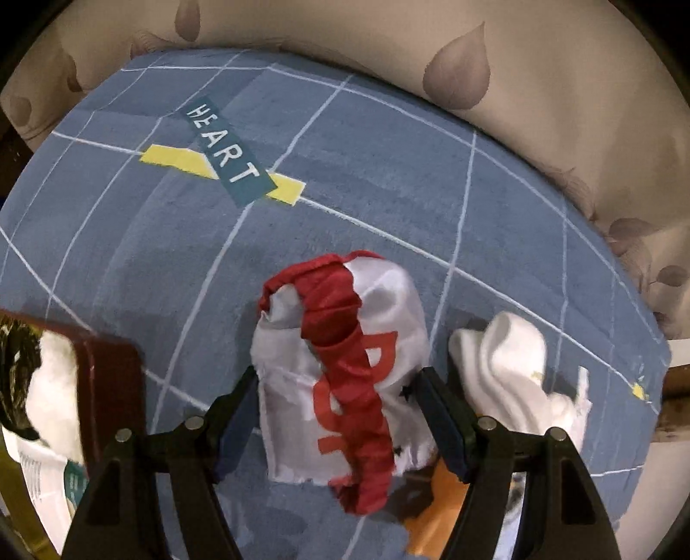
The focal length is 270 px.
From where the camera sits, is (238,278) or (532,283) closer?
(238,278)

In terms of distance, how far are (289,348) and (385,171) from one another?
130mm

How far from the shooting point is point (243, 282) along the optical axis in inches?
5.20

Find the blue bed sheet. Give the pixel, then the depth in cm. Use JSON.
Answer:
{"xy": [367, 172], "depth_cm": 15.9}

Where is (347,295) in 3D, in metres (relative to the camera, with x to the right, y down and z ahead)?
(0.003, -0.001, 0.099)

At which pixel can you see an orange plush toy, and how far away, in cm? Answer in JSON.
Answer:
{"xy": [439, 508], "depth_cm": 9.2}

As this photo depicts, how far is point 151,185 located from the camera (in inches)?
5.31

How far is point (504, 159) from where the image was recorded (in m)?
0.188

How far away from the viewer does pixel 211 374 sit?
11.9 cm

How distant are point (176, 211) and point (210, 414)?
0.123 m

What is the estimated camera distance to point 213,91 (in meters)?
0.159

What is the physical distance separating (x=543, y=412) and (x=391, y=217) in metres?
0.137

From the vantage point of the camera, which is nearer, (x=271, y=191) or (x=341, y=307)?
(x=341, y=307)

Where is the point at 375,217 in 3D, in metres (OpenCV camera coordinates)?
(0.021, -0.048, 0.152)

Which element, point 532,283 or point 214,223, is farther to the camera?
point 532,283

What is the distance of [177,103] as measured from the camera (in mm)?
153

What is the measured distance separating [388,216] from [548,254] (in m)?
0.155

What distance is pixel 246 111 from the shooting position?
0.157 metres

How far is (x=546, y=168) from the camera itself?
0.181 metres
